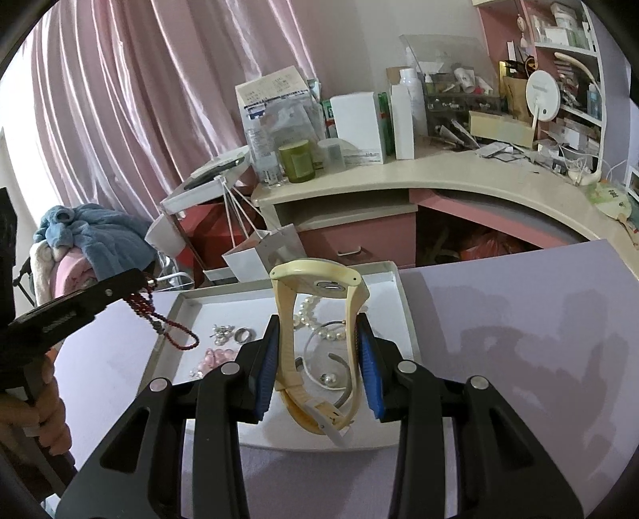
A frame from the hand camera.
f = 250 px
Figure out the depth difference between the point at <164, 287> and the closer point at <384, 68>
[inches] Roughly is fine. Leave out the unit.
Answer:
5
Tell me: the point at <300, 143> or the point at <453, 322>, which is nearer the camera?
Answer:
point at <453, 322>
Find the depth of the point at <328, 201>. [inches] Roughly is fine. Leave out the unit.
Answer:
26
Give me the depth of the point at <258, 394>. [inches] Roughly is fine. Leave out the unit.
Answer:
3
Range to the point at <330, 470> in inches? Roughly is fine. Leave out the unit.
Answer:
6
What's the straight distance from the point at <330, 470> over to the point at <453, 322> in inches? Roughly is fine. Leave out the unit.
Answer:
7
